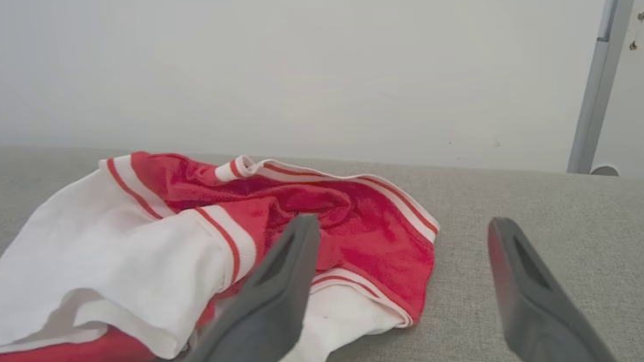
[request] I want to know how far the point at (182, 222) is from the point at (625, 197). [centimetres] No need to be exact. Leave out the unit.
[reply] 37
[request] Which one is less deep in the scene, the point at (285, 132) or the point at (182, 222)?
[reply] point at (182, 222)
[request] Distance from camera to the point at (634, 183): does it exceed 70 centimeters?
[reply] no
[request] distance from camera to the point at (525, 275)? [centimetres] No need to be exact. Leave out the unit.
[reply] 9
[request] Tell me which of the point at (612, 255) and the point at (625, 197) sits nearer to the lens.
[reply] point at (612, 255)
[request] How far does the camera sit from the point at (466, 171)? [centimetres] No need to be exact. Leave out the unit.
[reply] 42
